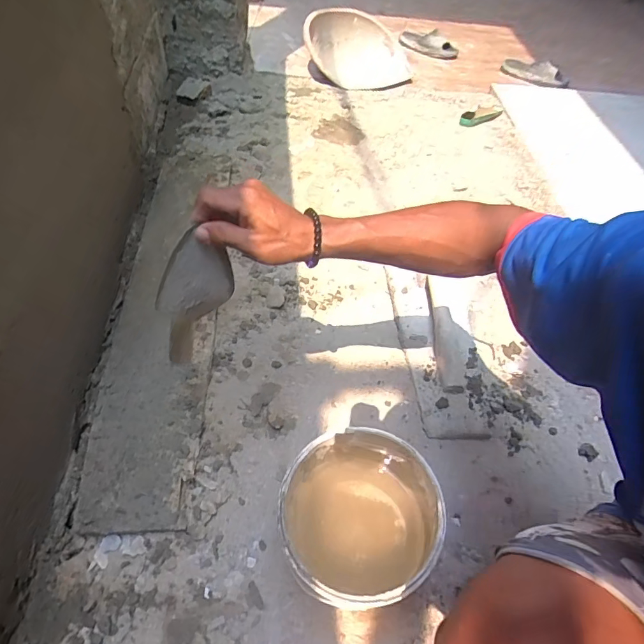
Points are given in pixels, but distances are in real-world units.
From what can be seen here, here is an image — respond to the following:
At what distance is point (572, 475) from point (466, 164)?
3.018 ft

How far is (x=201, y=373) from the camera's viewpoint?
2.420 feet

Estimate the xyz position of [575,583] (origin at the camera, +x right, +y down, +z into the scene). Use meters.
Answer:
(0.168, 0.173, 0.286)

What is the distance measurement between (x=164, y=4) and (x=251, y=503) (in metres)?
1.423

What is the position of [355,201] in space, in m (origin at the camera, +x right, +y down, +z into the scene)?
(0.085, -0.306, 1.103)

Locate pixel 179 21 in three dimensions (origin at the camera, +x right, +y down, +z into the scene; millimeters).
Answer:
(-442, -930, 1341)

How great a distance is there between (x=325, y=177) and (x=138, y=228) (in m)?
0.492

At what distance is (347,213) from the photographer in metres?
1.083

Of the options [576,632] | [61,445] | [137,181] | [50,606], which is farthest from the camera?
[137,181]

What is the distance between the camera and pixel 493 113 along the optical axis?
1488 millimetres

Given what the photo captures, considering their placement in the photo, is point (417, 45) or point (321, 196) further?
point (417, 45)

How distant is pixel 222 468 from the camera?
0.662 m

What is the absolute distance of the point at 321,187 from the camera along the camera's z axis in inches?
44.31

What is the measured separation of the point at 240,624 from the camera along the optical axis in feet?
1.829

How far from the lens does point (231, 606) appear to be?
56.8 centimetres

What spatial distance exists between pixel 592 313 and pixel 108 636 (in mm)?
658

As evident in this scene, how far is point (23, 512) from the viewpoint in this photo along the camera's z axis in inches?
21.58

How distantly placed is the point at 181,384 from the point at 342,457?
0.305m

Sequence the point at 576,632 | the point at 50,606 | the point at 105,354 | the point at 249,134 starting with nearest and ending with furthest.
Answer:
the point at 576,632
the point at 50,606
the point at 105,354
the point at 249,134

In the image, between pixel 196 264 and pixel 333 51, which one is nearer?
pixel 196 264

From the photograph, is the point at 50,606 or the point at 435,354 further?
the point at 435,354

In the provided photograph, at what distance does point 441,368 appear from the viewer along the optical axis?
2.499 ft

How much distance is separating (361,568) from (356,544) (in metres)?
0.029
